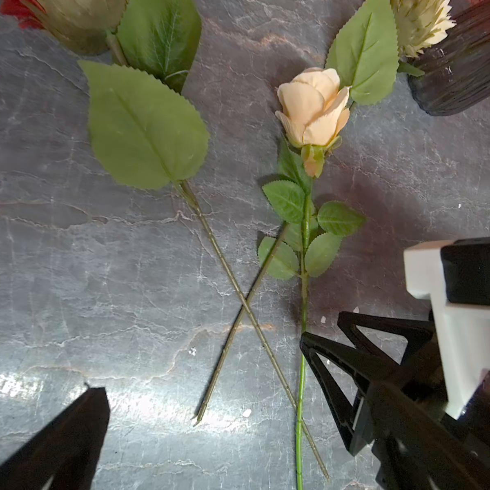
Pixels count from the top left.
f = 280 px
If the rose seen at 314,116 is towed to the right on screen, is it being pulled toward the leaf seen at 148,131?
No.
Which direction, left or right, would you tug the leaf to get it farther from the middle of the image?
Left.
